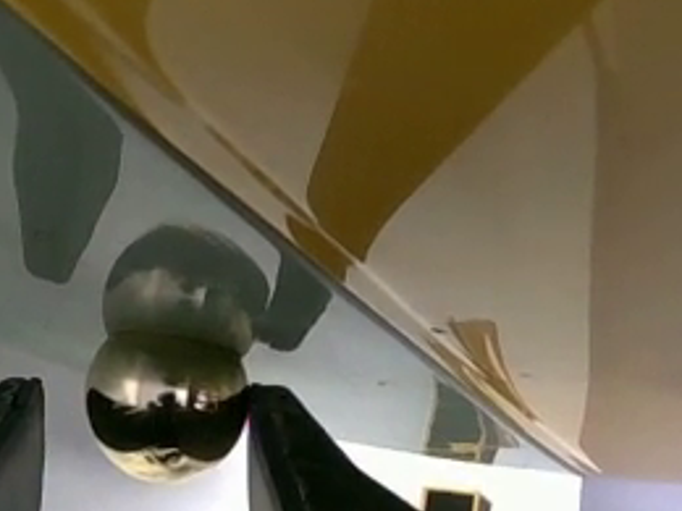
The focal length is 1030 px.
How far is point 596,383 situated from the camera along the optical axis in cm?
13.0

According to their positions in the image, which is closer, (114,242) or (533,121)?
(533,121)

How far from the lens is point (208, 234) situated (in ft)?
0.317

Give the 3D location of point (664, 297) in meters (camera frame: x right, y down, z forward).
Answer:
(0.029, 0.004, 0.098)

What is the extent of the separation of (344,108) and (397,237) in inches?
0.89

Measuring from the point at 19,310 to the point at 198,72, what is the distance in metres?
0.078

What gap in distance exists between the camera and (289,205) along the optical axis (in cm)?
8.8

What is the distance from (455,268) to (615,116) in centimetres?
3.1

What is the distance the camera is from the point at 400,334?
0.121 metres

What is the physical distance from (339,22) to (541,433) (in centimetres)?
11.4

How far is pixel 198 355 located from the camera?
13.6 cm

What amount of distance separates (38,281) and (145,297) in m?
0.013

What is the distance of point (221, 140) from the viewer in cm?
7.7

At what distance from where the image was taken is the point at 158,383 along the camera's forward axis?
133mm

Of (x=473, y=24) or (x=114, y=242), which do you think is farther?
(x=114, y=242)

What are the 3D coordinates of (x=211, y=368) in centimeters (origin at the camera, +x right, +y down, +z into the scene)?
(-1.7, 1.5, 13.6)

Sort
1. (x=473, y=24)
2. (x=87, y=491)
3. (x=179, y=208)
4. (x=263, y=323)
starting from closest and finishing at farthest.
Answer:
(x=473, y=24), (x=179, y=208), (x=263, y=323), (x=87, y=491)

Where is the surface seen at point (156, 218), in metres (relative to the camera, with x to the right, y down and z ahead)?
(-0.017, -0.003, 0.095)

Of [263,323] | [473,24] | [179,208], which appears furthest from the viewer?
[263,323]

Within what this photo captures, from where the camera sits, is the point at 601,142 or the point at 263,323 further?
the point at 263,323

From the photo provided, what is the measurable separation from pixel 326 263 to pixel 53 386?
12.4 centimetres

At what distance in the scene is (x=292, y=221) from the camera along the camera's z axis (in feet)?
0.298

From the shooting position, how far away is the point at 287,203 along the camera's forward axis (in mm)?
87
